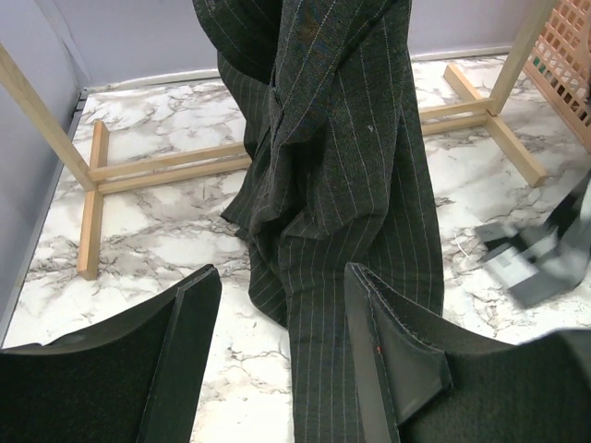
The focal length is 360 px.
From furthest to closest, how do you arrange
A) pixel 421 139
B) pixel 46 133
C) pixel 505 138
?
pixel 505 138
pixel 46 133
pixel 421 139

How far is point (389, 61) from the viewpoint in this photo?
0.545 ft

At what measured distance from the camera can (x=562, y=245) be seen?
1.328 ft

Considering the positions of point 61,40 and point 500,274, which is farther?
point 61,40

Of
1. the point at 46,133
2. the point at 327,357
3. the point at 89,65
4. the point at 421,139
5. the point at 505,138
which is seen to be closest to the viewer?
the point at 421,139

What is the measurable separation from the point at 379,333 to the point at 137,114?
0.63 m

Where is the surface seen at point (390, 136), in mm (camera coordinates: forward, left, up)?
(197, -50, 49)

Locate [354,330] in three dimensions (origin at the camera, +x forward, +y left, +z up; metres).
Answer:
(0.125, -0.019, -0.036)

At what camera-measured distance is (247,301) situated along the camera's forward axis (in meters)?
0.41

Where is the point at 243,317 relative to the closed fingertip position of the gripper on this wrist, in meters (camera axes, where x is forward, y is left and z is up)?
(0.250, 0.054, -0.081)

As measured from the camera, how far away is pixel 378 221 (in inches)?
10.42

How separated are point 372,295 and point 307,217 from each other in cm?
17.1

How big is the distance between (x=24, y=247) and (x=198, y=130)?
29.3cm

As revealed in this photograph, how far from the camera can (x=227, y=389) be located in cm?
35.8

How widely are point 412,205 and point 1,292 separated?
47.9 cm

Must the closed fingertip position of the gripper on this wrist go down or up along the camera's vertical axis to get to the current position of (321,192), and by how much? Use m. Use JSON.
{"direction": "up", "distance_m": 0.039}

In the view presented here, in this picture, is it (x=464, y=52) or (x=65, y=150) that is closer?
(x=65, y=150)

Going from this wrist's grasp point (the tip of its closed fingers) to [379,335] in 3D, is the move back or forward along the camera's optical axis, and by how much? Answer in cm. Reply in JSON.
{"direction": "back", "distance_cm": 6.1}

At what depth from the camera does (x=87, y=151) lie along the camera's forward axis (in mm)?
555

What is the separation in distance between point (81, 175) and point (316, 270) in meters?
0.34

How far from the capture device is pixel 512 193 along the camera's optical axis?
488mm

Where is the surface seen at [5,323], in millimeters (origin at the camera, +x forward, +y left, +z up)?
(411, 338, -112)

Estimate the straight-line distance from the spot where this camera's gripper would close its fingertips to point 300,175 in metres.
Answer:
0.10

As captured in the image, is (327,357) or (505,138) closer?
(327,357)

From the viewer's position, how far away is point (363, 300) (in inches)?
4.27

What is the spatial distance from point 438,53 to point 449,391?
0.77 m

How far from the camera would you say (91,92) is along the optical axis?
2.159 feet
